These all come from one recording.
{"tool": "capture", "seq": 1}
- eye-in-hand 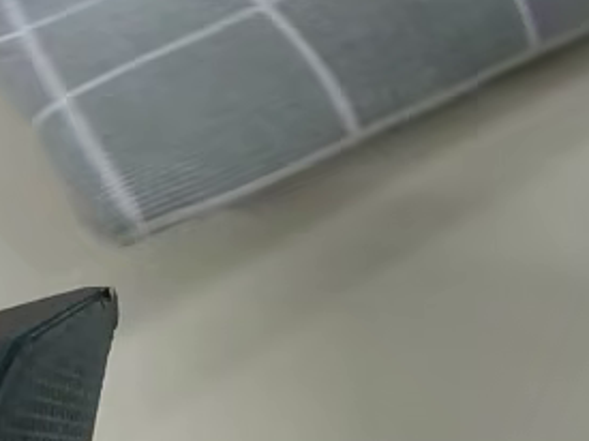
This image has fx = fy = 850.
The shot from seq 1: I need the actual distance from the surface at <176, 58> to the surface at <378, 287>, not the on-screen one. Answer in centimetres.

Best guess: 5.6 cm.

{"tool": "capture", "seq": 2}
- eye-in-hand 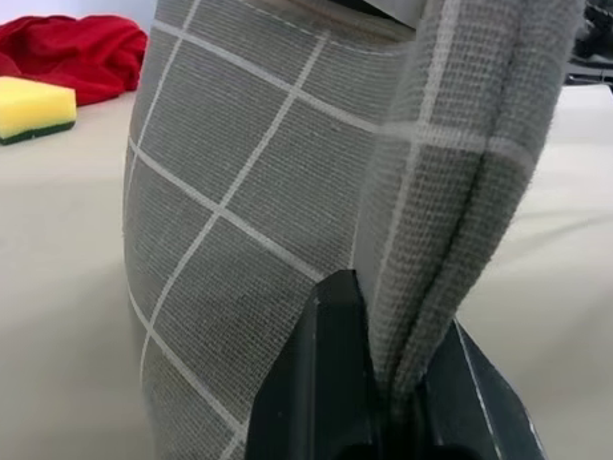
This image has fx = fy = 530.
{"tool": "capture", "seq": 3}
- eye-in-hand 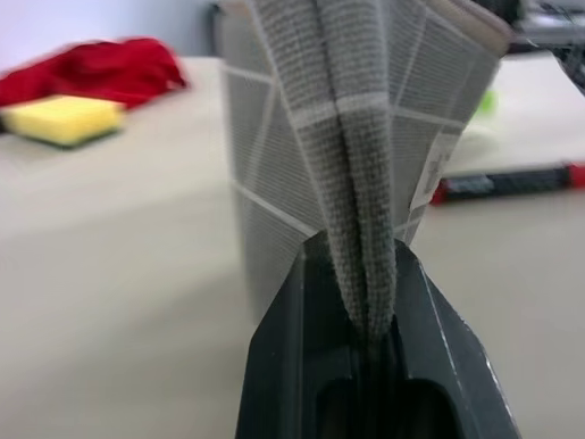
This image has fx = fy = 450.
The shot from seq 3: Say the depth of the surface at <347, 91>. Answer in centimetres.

I'd estimate 5.9 cm.

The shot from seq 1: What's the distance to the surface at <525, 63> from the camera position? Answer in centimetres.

15.3 cm, roughly.

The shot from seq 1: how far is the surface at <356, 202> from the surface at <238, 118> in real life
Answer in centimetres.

Roughly 2.5 cm in a straight line.

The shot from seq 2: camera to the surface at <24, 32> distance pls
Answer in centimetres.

Estimated at 54.5 cm.

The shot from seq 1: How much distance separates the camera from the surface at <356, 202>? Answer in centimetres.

14.9 cm or so.

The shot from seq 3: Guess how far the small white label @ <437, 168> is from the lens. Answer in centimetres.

Somewhere near 12.7 cm.

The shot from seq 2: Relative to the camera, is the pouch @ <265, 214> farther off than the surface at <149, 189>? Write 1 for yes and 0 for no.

0

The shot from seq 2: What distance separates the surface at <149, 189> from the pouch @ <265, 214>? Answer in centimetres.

Approximately 4.8 cm.

